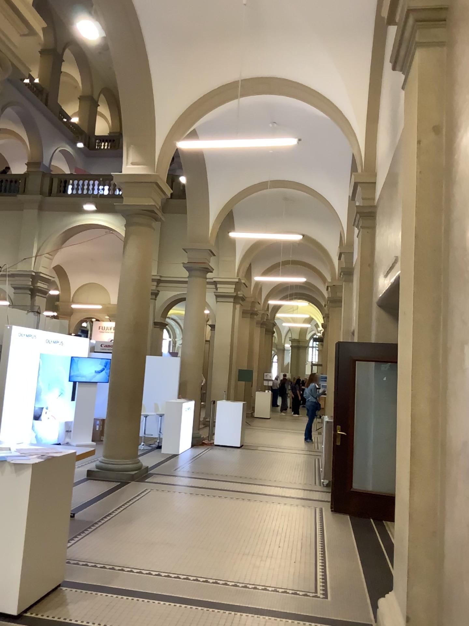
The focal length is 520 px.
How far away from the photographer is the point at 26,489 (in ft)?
11.5

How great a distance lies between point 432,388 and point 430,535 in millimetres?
848

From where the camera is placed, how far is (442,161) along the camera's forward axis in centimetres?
335

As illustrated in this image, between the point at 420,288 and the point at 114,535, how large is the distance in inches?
143

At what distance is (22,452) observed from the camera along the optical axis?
148 inches

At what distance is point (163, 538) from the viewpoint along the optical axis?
4961mm

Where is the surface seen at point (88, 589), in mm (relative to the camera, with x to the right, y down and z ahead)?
(-1107, 2085, 3896)

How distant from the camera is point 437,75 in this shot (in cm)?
339

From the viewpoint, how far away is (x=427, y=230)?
3334 millimetres

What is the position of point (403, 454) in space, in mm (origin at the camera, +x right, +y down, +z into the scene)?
(1059, 907, 3283)

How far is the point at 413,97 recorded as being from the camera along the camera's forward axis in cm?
341

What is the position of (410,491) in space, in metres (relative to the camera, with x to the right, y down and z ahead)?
(1.07, 1.10, 3.17)

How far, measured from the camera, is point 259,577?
13.9 ft

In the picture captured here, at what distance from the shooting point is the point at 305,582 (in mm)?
4172
